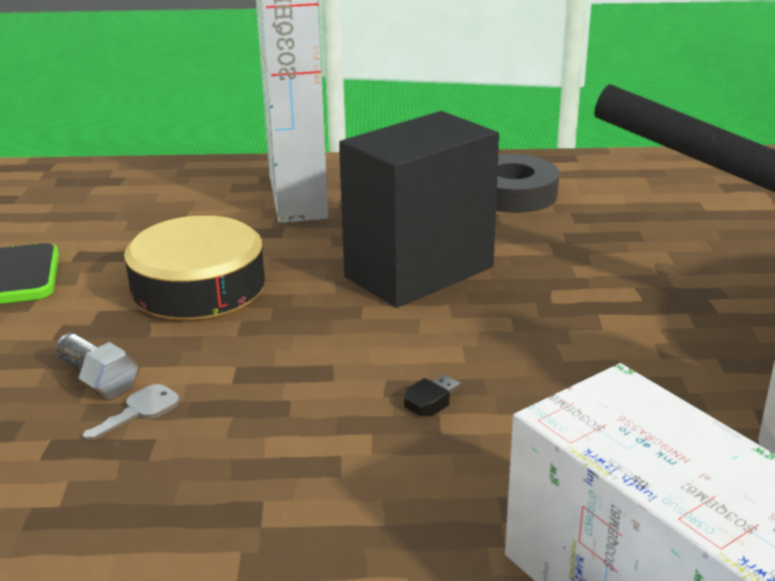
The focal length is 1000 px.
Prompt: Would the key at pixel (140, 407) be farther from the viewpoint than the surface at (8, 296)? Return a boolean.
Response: false

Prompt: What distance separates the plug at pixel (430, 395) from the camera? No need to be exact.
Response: approximately 520 millimeters

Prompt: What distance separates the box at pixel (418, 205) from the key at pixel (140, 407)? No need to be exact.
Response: approximately 199 millimeters

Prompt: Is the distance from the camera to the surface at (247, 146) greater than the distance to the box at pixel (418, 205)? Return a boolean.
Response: true

